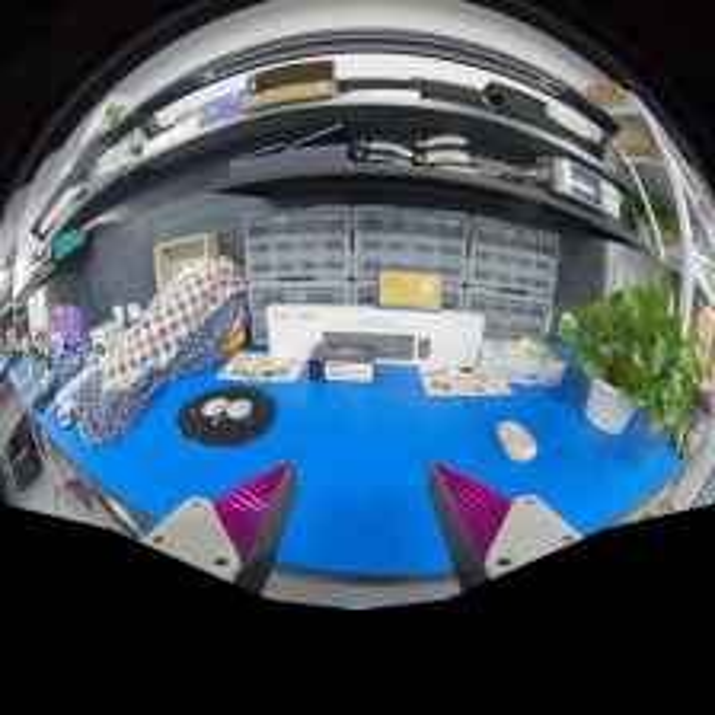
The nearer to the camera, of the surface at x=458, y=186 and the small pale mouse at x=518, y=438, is the small pale mouse at x=518, y=438.
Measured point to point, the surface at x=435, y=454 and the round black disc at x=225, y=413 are 393 mm apart.
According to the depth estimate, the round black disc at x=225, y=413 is 493 mm from the camera.
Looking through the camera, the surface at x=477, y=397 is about 564 mm away.
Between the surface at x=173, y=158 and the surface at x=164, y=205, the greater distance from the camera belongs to the surface at x=164, y=205.
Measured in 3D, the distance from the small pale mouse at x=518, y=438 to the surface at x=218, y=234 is 1018 mm.
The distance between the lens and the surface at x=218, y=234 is 810 mm.
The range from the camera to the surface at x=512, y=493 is 321 mm.
